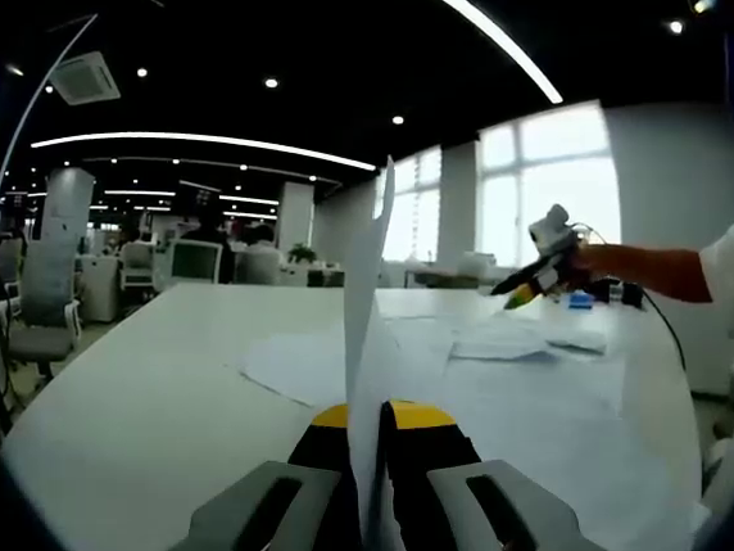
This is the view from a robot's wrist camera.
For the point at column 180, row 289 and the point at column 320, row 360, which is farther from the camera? The point at column 180, row 289 sits farther back.
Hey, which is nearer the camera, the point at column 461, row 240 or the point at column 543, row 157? The point at column 543, row 157, it seems.
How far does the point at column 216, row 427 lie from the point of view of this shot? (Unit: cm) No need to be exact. Approximately 15 cm.
